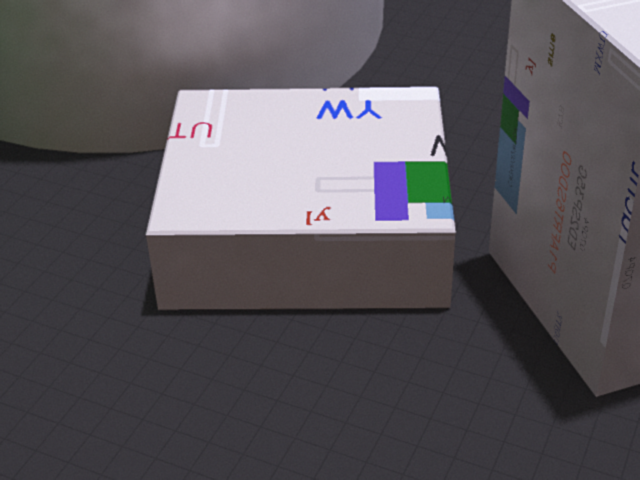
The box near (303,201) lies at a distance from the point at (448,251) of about 1.7 inches.
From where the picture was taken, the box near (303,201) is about 12.1 inches away.
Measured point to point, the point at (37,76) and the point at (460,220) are 5.8 inches apart.
